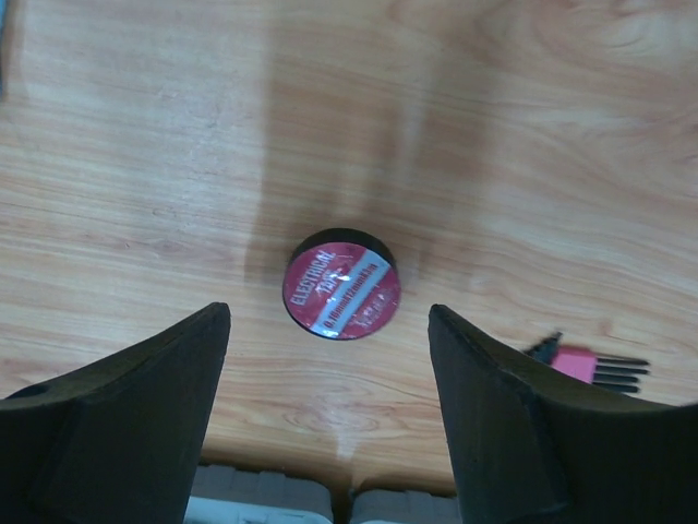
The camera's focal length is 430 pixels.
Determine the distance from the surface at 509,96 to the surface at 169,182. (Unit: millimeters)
113 millimetres
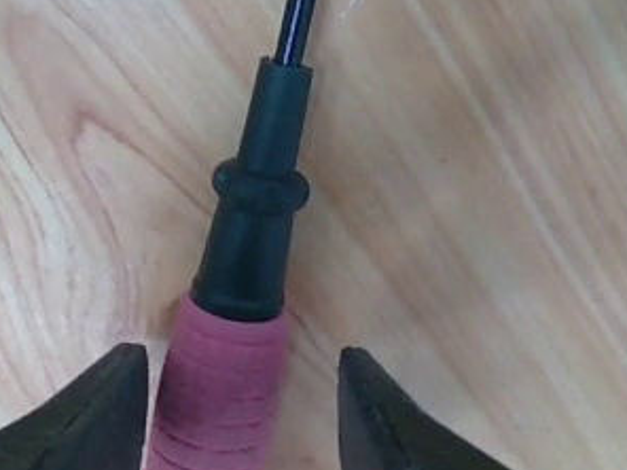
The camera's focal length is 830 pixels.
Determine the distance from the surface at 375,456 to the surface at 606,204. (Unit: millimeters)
74 millimetres
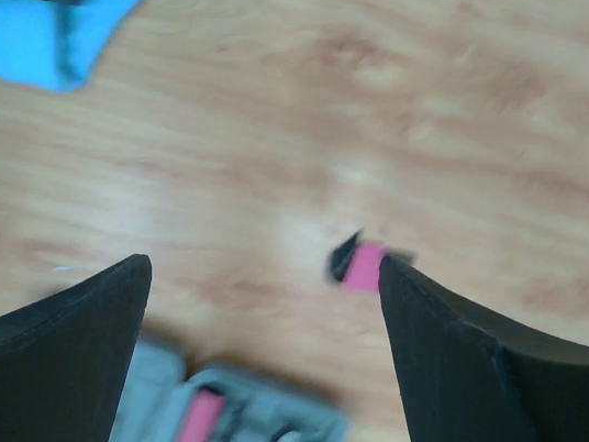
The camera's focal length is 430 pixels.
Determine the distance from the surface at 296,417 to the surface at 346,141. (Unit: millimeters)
211 millimetres
